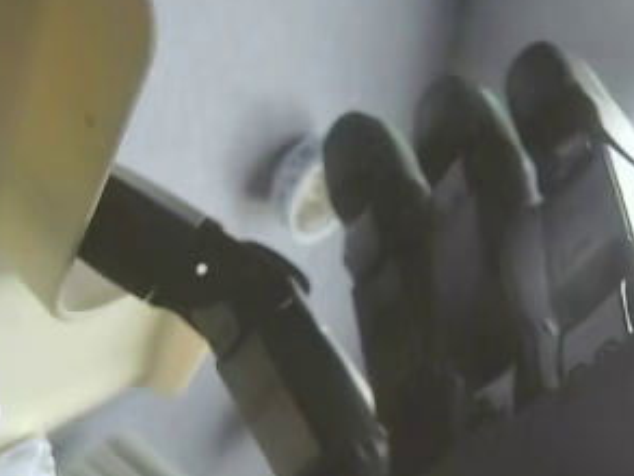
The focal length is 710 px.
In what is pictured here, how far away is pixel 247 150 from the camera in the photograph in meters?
0.26

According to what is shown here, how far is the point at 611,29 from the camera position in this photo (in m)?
0.28

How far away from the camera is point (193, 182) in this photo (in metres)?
0.24

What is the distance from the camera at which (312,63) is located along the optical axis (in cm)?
26.4

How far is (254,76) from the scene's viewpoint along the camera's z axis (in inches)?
9.49

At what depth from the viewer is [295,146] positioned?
0.28 m

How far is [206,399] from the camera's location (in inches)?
12.71
